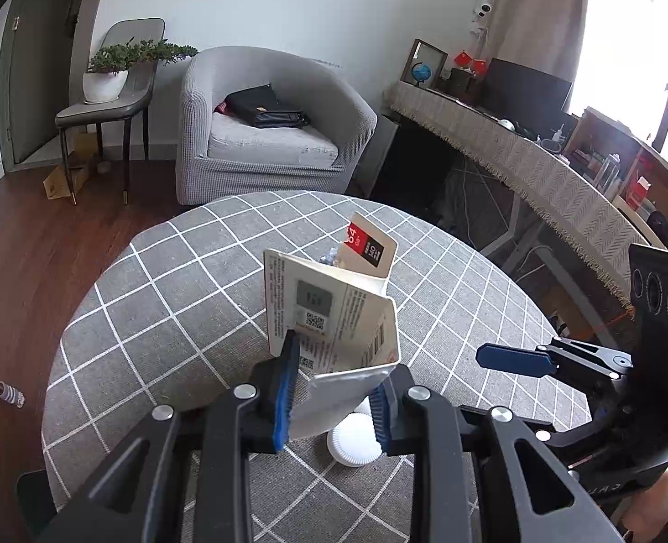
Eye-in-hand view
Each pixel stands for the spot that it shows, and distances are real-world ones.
As the crow flies, the spot at [542, 324] to the spot at [534, 77] is 55.6 inches.
The range from the camera to the spot at [230, 379] is 5.6 inches.
The direct distance between the spot at [366, 385] and the spot at [395, 371] works out to 0.5 inches.
The spot at [348, 351] and the spot at [230, 379] sit about 2.9 inches from each other.
Between the spot at [534, 77] and the spot at [348, 351], the one lying at greater depth is the spot at [534, 77].
The spot at [352, 27] is more remote from the camera than the spot at [395, 371] by 37.4 inches.
Ranking the spot at [366, 385] and the spot at [542, 324] by depth, the farther comes out as the spot at [542, 324].
